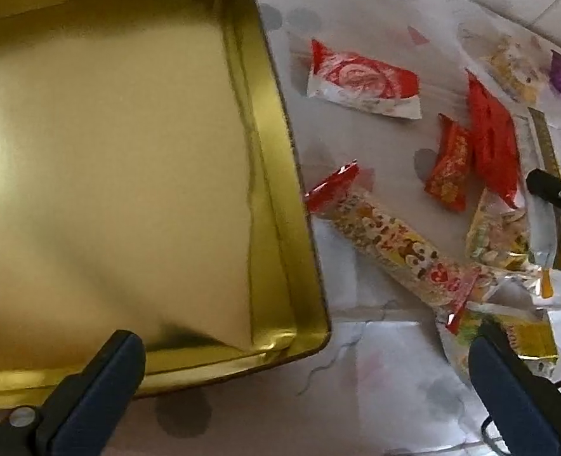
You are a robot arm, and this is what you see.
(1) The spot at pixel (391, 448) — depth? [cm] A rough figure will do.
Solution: about 22 centimeters
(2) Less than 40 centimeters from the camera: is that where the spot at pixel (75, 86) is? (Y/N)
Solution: Y
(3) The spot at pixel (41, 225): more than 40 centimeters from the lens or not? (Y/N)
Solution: N
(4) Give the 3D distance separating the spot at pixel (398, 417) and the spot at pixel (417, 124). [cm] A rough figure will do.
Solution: about 21 centimeters
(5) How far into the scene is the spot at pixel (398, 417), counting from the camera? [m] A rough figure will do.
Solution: about 0.22 meters
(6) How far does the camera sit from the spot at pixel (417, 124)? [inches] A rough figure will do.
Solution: about 11 inches
